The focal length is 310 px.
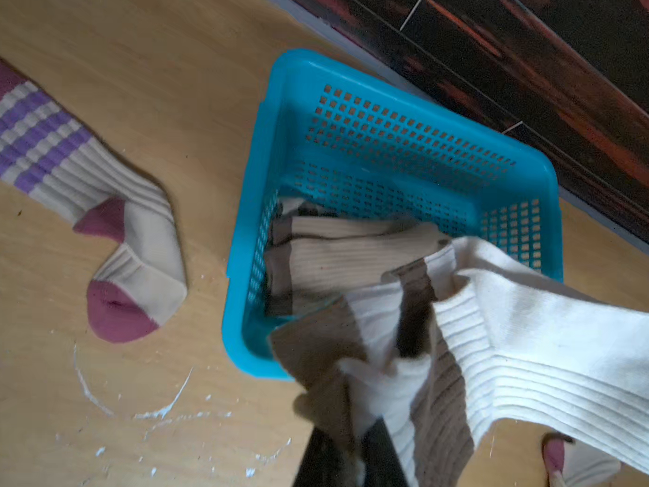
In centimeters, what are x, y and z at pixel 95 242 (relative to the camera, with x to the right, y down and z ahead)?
(-20.9, -0.1, 29.9)

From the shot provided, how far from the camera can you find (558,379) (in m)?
0.162

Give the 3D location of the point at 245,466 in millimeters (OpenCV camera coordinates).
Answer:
(-76, 203, 309)

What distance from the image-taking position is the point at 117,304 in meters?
0.285

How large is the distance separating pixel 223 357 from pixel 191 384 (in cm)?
3.4

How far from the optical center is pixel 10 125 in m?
0.289

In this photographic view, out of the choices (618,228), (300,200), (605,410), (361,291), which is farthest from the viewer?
(618,228)

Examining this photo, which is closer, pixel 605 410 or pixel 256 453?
pixel 605 410

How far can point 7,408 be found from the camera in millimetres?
261

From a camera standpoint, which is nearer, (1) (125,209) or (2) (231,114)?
(1) (125,209)

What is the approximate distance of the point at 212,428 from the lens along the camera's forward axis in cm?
30.5

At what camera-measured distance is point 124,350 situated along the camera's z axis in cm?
29.2

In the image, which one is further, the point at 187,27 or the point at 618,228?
the point at 618,228

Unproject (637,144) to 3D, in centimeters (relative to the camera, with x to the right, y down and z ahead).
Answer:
(46.0, -13.6, 44.0)

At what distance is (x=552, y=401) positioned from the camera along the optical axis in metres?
0.165

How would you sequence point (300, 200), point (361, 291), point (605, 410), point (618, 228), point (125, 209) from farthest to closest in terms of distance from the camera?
1. point (618, 228)
2. point (300, 200)
3. point (125, 209)
4. point (605, 410)
5. point (361, 291)

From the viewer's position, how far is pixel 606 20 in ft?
1.055

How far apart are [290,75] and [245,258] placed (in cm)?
16.6

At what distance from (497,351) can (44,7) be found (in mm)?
475

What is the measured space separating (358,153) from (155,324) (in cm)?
27.9

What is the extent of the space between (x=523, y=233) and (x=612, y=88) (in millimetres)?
204

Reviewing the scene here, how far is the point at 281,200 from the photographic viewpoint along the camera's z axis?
346 mm

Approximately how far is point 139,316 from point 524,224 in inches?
17.47
